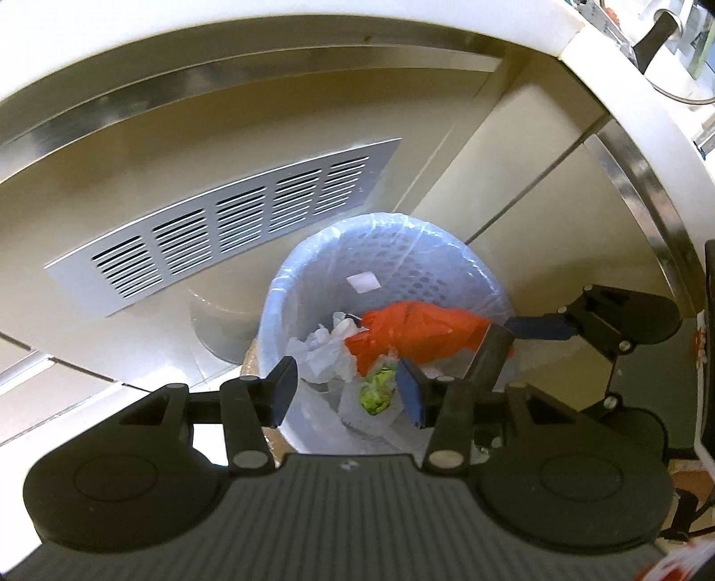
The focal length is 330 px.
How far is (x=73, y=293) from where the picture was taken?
144 mm

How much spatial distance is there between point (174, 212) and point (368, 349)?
0.243 meters

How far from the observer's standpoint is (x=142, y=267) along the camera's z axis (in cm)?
17.1

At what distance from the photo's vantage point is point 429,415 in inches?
4.07

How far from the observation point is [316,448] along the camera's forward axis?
216 millimetres

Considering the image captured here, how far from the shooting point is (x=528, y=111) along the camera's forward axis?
8.31 inches

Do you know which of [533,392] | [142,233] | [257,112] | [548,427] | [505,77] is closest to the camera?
[548,427]

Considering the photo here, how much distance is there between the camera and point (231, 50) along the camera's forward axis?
8.9 cm

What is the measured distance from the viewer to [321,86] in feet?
0.436

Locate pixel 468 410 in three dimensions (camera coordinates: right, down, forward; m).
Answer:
(0.032, 0.034, 0.081)

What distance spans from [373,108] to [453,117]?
0.284ft

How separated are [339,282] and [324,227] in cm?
9.3

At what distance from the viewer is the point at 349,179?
226 mm

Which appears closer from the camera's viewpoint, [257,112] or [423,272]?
[257,112]

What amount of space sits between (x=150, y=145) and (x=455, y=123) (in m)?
0.214

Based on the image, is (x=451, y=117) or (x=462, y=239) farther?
(x=462, y=239)

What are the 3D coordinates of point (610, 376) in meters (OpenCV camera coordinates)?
(0.140, 0.050, 0.133)

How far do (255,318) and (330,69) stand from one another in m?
0.306

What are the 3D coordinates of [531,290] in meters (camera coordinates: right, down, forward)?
(0.174, 0.006, 0.286)

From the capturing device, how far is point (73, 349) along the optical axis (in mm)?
187

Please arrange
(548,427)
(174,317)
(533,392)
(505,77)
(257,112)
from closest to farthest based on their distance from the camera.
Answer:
(548,427) → (533,392) → (257,112) → (505,77) → (174,317)

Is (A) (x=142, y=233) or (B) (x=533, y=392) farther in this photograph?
(A) (x=142, y=233)

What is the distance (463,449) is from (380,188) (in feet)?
0.779
